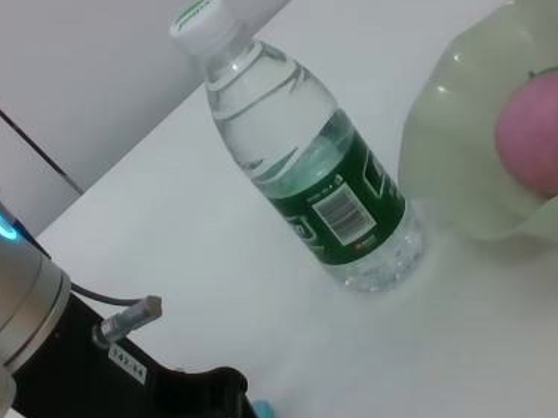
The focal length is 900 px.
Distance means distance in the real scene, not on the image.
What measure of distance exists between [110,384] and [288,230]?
0.845ft

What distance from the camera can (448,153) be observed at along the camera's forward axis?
47.4cm

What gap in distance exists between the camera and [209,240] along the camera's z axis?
25.27 inches

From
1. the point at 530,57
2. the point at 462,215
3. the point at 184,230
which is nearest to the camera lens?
the point at 462,215

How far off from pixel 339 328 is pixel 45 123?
47.8cm

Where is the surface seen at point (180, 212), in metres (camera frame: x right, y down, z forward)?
(-0.077, 0.003, 0.701)

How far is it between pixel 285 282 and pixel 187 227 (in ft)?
0.50

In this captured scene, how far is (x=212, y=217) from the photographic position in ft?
2.18

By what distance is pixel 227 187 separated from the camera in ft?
2.25

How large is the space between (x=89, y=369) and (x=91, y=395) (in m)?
0.01

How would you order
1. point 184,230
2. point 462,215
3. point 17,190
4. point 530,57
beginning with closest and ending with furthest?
point 462,215 < point 530,57 < point 184,230 < point 17,190

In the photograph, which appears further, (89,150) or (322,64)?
(89,150)

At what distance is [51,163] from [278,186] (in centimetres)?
48.2

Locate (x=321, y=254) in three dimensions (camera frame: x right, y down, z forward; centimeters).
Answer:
(2.3, 2.4, 48.0)

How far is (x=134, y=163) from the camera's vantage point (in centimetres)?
83.0

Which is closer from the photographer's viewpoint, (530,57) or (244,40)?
(244,40)

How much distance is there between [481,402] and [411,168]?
0.13 meters

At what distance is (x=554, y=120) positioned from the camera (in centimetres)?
41.8

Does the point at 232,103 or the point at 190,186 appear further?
the point at 190,186

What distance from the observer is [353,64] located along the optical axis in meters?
0.71

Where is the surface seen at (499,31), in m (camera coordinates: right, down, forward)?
(0.124, -0.100, 0.505)

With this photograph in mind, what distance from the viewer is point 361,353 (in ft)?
1.51

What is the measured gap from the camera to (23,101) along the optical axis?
848mm
